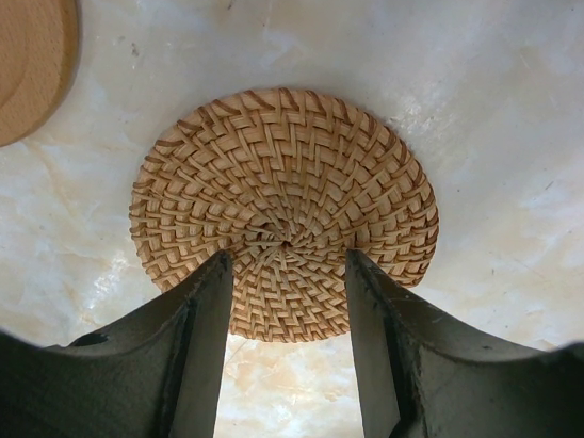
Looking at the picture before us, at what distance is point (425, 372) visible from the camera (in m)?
0.065

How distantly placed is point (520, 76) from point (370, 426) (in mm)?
106

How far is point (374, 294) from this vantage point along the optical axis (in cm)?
10.4

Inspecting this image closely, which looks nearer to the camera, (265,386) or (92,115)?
(92,115)

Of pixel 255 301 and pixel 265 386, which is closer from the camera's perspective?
pixel 255 301

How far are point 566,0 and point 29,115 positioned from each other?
0.506 ft

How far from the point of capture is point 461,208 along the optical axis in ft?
0.477

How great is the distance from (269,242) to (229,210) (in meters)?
0.019

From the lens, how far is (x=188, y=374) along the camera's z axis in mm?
85

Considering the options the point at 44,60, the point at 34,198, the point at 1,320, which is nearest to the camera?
the point at 44,60

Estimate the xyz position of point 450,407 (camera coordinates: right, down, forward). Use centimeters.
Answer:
(2.1, 2.5, 5.6)

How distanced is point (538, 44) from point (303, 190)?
80mm

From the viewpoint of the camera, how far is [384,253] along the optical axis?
0.150m

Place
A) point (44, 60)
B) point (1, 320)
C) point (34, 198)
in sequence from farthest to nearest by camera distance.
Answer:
point (1, 320)
point (34, 198)
point (44, 60)

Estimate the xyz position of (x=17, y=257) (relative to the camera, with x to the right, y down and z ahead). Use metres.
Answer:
(-0.108, 0.015, 0.162)

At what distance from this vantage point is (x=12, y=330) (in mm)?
186

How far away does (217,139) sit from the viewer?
130 millimetres

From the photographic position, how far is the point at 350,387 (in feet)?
0.668

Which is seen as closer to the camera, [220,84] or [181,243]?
[220,84]

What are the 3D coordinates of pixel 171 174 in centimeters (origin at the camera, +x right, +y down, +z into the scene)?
(-4.0, -1.5, 13.7)

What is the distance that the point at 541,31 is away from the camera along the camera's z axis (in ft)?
0.370

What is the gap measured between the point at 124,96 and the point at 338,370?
0.149 meters

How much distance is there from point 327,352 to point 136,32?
14.8 centimetres
